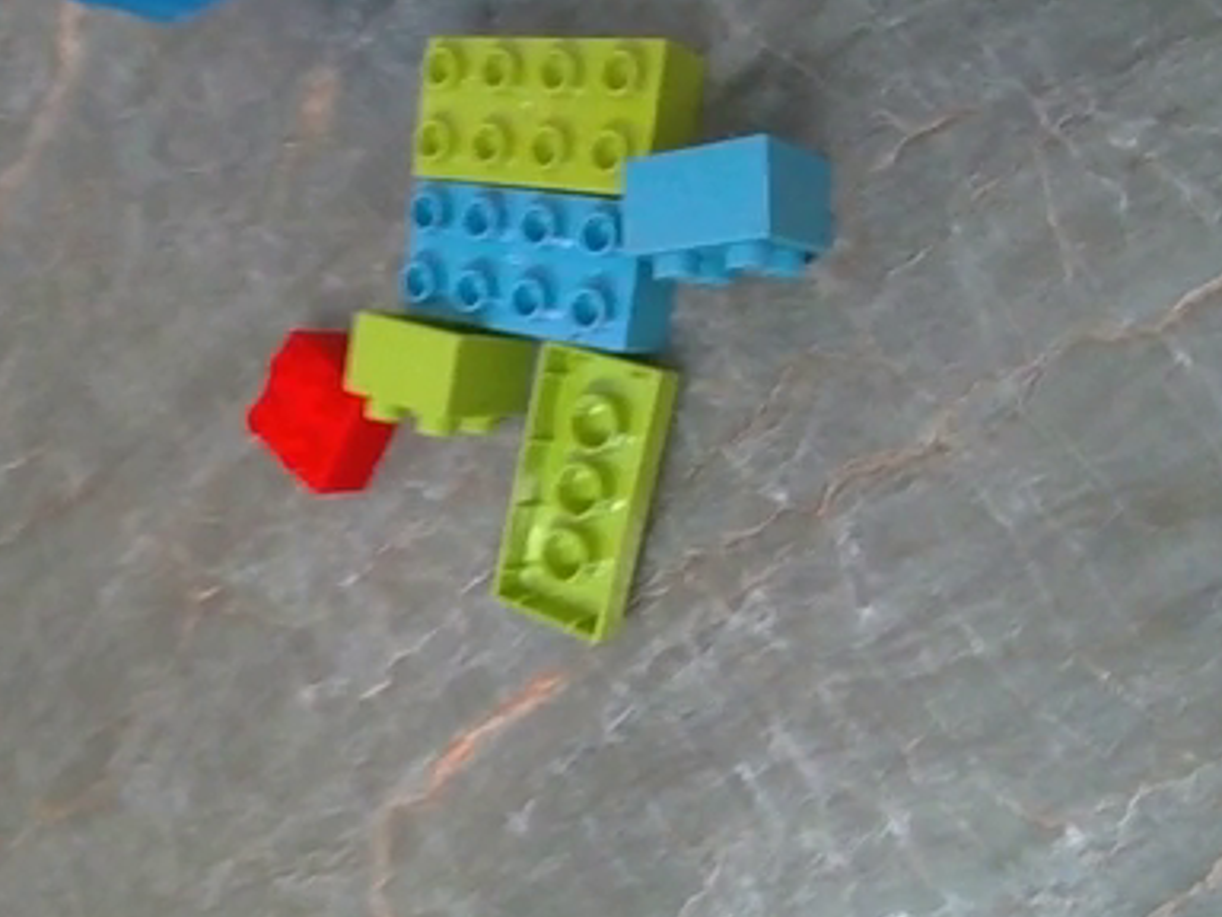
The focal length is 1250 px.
(1) Sorting by position in the frame with the lowest in the image listed first, which of the blue lego near <733, 208> or the green lego near <599, 415> comes first?
Solution: the green lego
(2) If a waterline drawn on the image rose steadily from its bottom edge, which of the blue lego near <733, 208> or the green lego near <599, 415> would it reach first?
Solution: the green lego
